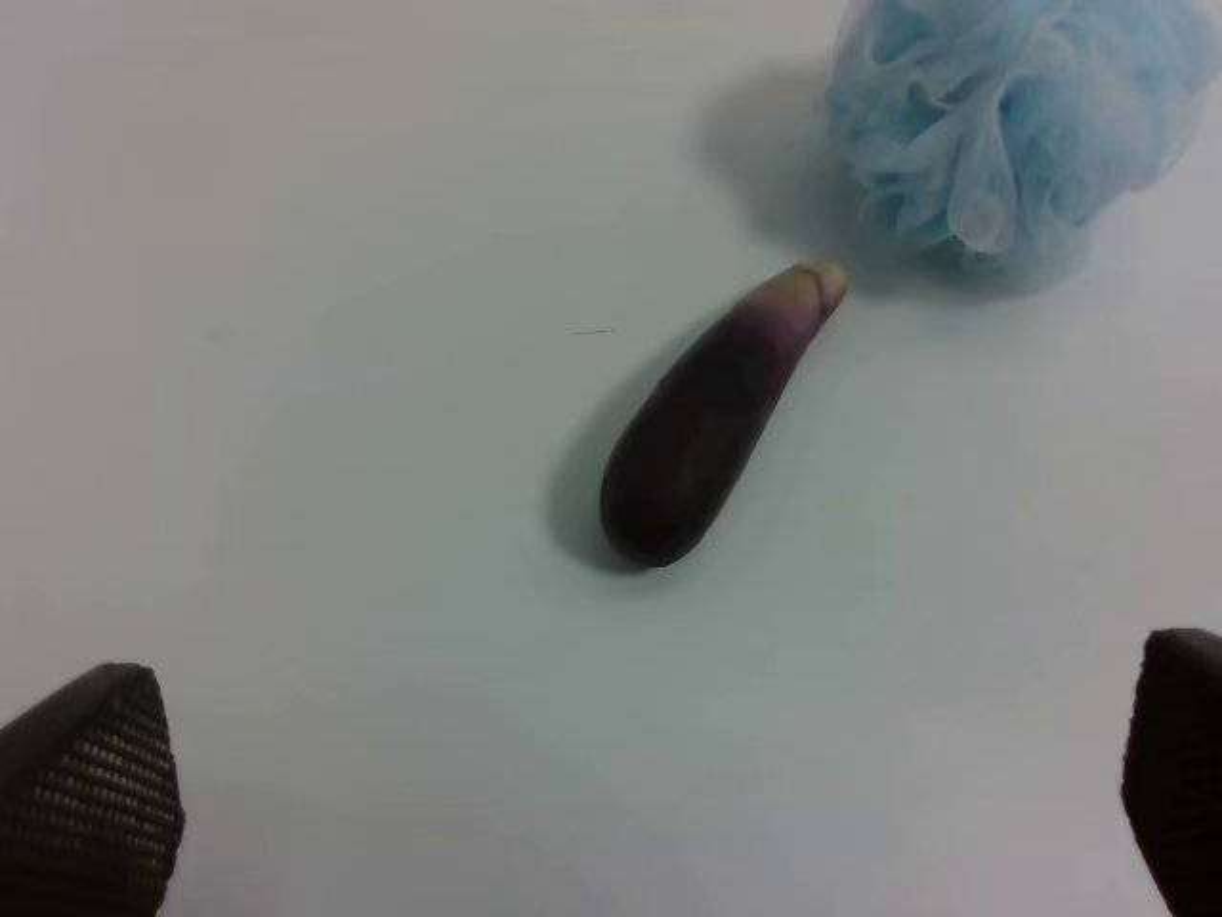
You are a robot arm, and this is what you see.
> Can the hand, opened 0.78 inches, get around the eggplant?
No.
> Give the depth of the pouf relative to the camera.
16.0 inches.
